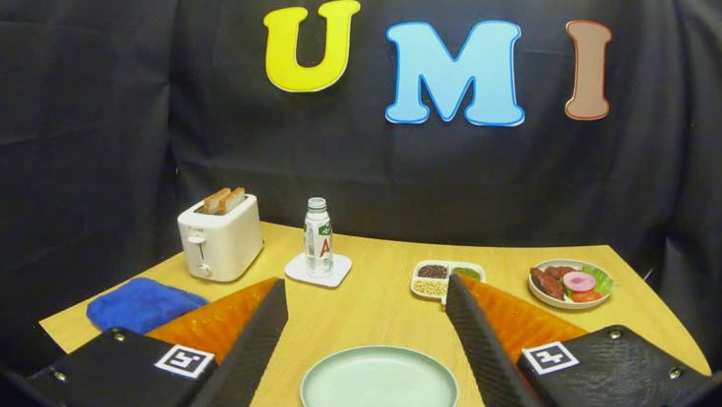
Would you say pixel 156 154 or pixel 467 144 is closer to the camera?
pixel 467 144

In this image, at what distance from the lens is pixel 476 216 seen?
84.5cm

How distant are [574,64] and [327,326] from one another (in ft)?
2.95

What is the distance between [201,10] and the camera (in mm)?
895

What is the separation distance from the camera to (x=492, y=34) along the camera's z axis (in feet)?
2.19

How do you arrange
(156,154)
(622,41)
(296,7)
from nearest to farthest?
1. (622,41)
2. (296,7)
3. (156,154)

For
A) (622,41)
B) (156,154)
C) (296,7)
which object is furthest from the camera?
(156,154)

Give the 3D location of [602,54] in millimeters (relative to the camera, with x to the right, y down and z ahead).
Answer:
(655, -421, 583)

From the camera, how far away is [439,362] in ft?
1.30

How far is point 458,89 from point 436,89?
60 millimetres

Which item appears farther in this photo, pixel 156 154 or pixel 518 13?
pixel 156 154

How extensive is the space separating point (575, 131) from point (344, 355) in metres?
0.79

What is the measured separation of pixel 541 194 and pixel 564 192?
71 millimetres

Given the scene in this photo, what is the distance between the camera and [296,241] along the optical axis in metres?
0.90

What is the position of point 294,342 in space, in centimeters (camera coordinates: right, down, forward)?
(-10.9, 27.1, 48.5)

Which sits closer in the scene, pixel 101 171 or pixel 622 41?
pixel 622 41

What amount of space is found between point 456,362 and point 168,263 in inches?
26.91

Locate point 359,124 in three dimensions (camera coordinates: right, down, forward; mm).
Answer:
(-6, -251, 863)

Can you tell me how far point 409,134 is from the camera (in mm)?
830

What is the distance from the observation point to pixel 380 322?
549 millimetres

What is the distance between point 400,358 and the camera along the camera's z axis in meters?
0.43

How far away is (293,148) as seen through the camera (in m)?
0.95

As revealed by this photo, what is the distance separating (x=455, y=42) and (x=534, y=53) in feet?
0.71
